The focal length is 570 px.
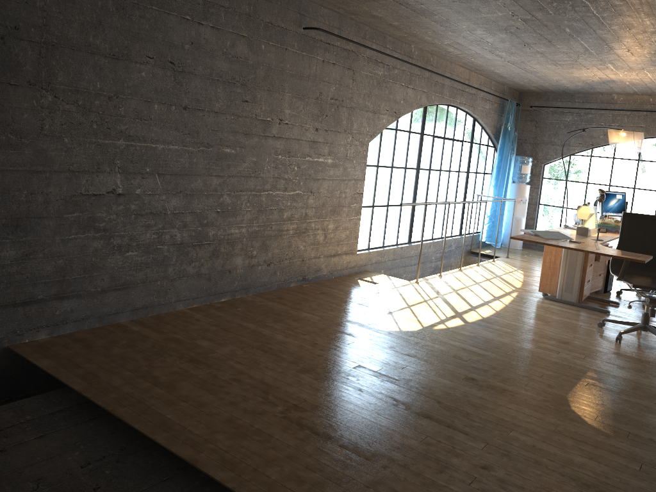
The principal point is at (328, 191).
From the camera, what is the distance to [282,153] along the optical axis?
4814mm

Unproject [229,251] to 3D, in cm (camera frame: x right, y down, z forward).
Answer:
(-78, 48, 447)

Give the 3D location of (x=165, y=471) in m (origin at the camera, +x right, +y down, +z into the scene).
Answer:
(-0.66, 1.14, 2.30)

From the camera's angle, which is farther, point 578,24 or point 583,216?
point 583,216

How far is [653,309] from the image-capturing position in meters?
4.52

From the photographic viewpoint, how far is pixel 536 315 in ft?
16.5

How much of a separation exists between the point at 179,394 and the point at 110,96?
1.83 metres

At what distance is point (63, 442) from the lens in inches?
95.5

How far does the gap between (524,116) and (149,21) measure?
279 inches

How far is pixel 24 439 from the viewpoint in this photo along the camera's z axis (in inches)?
95.0

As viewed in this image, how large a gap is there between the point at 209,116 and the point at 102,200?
101 cm

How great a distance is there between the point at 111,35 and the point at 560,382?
137 inches

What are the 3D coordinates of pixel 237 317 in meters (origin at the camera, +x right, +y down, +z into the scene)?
(-0.66, 0.92, 4.10)

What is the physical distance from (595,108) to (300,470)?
7.79 metres

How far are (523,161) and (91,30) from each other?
23.5 ft

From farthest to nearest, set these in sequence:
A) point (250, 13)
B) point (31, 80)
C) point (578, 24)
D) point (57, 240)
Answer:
point (578, 24)
point (250, 13)
point (57, 240)
point (31, 80)

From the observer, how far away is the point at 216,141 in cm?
422

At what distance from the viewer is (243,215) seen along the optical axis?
4.54 meters

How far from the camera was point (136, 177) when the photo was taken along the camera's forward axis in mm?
3702

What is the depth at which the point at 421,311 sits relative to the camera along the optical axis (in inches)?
189

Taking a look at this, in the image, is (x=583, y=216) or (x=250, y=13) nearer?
(x=250, y=13)

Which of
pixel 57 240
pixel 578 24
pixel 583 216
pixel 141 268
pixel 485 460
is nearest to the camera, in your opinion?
pixel 485 460
